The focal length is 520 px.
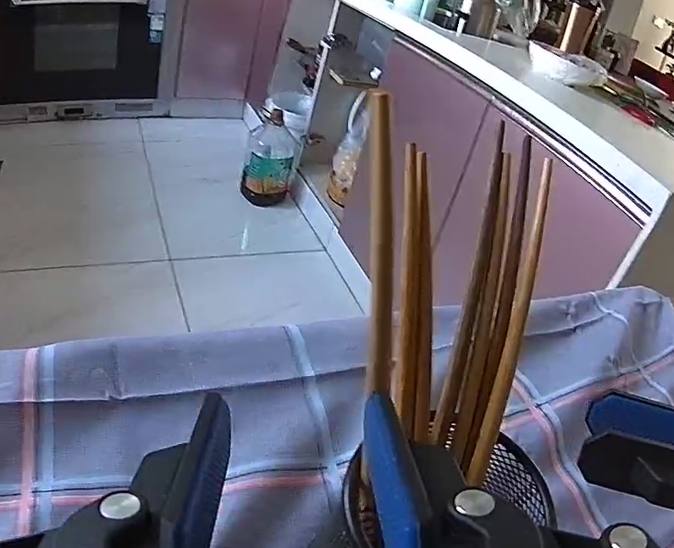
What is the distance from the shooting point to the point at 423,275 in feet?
0.635

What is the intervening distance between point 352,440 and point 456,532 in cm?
23.0

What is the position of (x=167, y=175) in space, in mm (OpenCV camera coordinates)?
(-633, -370, 1861)

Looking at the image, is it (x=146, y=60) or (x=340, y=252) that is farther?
(x=146, y=60)

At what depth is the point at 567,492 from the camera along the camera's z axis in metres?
0.305

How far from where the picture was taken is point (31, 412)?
9.72 inches

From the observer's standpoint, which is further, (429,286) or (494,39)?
(494,39)

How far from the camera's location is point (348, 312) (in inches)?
60.15

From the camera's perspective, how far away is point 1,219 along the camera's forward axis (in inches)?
56.31

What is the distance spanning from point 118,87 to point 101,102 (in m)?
0.103

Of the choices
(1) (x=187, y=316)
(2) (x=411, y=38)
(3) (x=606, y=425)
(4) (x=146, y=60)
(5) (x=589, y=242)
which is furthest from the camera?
(4) (x=146, y=60)

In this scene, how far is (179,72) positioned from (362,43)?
101.1 cm

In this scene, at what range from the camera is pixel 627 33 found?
380.5 cm

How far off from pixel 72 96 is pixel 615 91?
6.763ft

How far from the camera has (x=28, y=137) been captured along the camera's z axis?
1844 millimetres

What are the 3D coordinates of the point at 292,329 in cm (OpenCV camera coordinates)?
(-3.0, 3.7, 35.4)

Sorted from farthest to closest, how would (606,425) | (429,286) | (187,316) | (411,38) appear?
(187,316) > (411,38) > (429,286) > (606,425)

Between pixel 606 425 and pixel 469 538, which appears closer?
pixel 469 538

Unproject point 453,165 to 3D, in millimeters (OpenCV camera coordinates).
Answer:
(253, -233, 1093)

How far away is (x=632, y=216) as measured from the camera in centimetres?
70.5

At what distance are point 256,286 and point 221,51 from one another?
1.221 meters

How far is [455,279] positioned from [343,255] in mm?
577

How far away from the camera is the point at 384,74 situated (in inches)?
51.05
